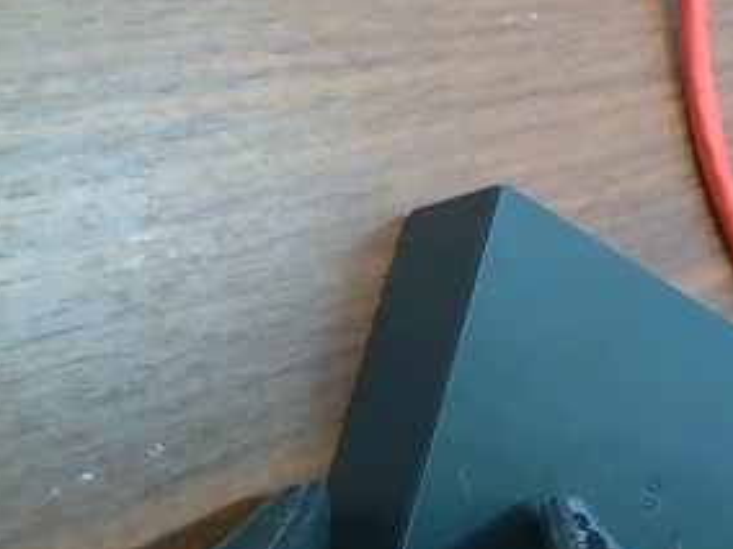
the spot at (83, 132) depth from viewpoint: 5.7 in
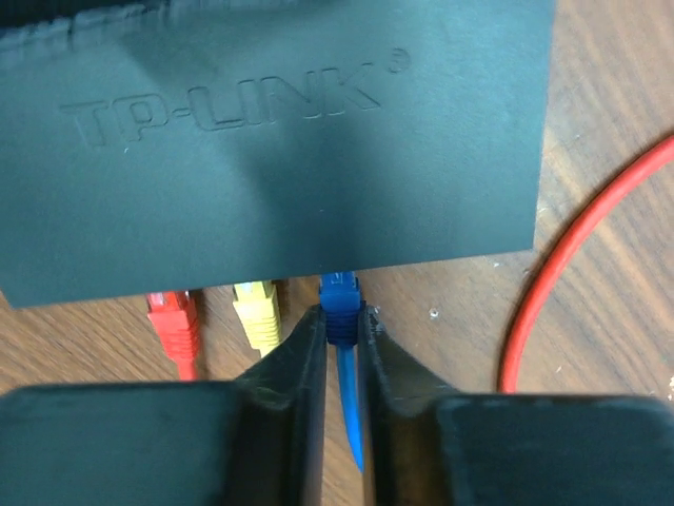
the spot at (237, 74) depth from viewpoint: 3.9 in
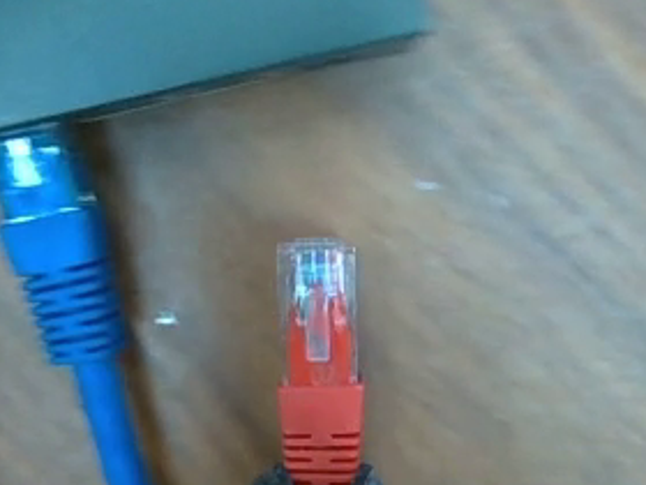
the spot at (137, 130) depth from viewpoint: 5.7 in
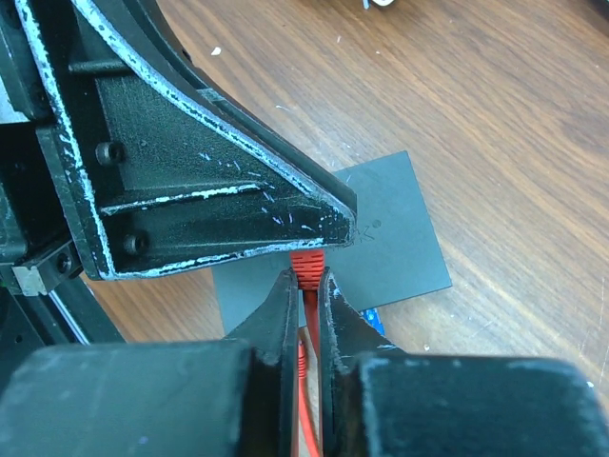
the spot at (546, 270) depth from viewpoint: 10.2 in
